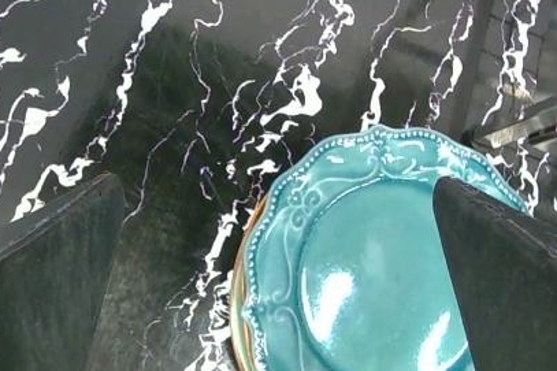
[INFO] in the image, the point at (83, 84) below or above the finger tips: above
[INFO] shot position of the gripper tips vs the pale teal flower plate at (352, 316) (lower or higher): higher
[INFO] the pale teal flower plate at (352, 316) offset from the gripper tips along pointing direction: 1.7 in
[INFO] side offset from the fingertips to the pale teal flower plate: 1.6 in right
